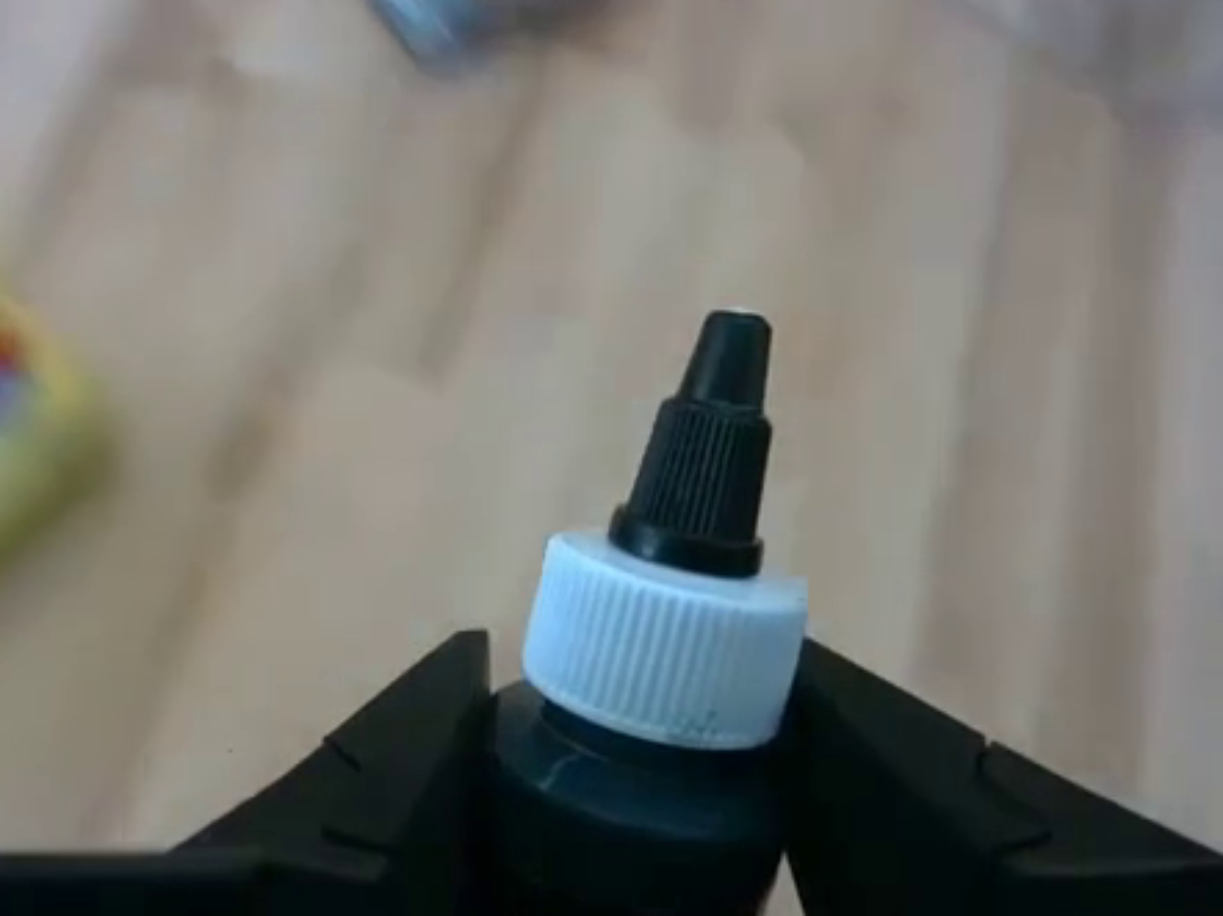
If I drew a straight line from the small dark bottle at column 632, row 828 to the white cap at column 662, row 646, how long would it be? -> 0.6 in
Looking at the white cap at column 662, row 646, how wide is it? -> 0.6 in
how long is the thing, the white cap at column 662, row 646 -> 1.0 in
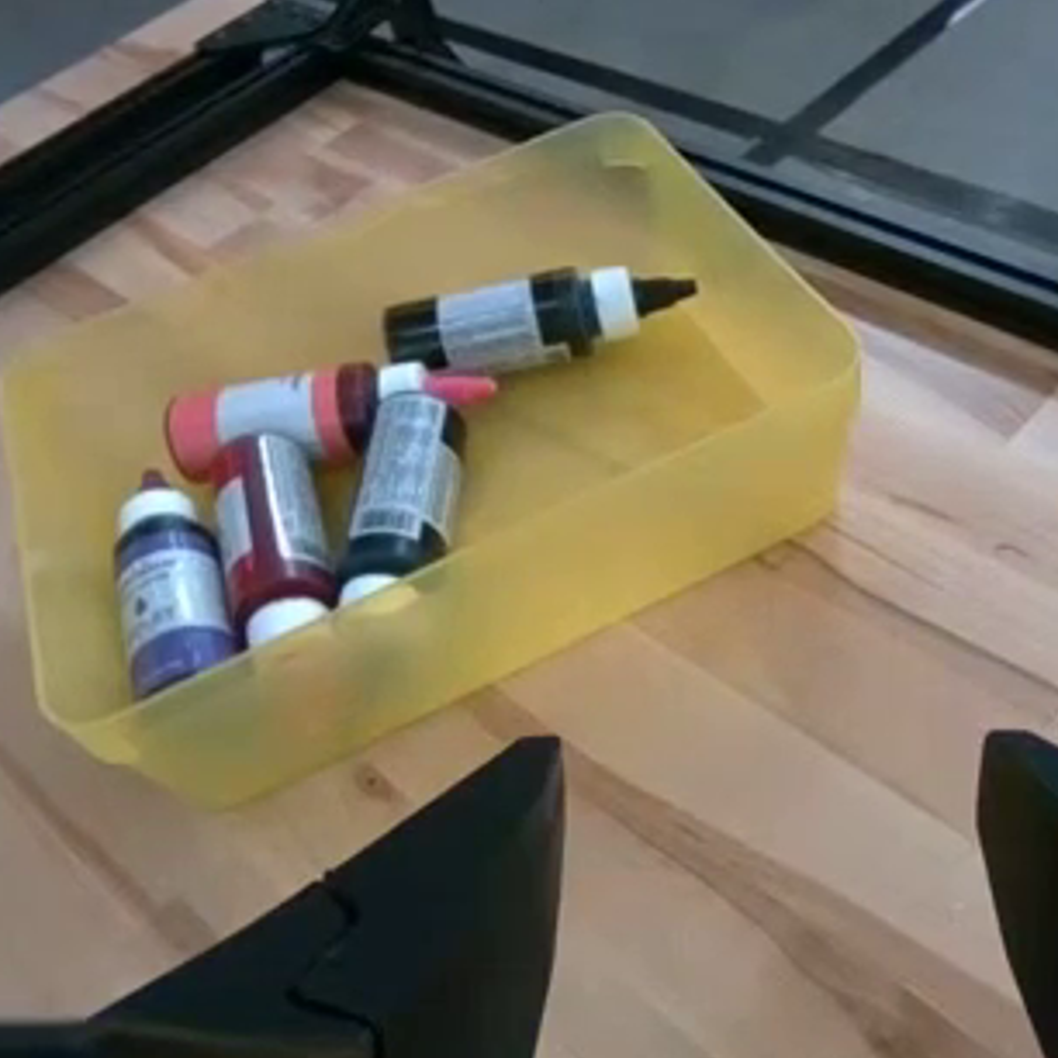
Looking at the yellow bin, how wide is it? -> 10.1 in
